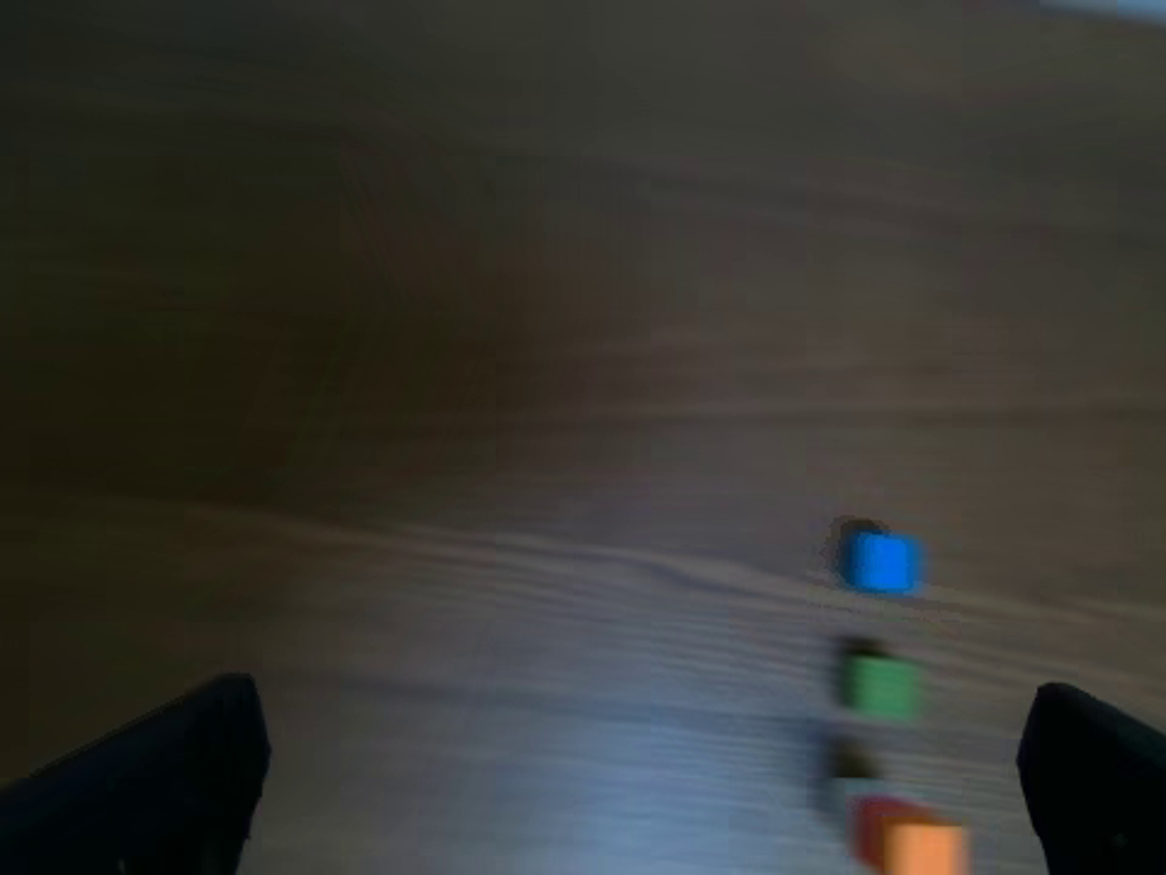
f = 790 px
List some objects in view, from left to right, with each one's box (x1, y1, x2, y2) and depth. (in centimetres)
- green cube: [845, 656, 921, 722]; 37.8 cm
- blue cube: [850, 532, 921, 595]; 39.4 cm

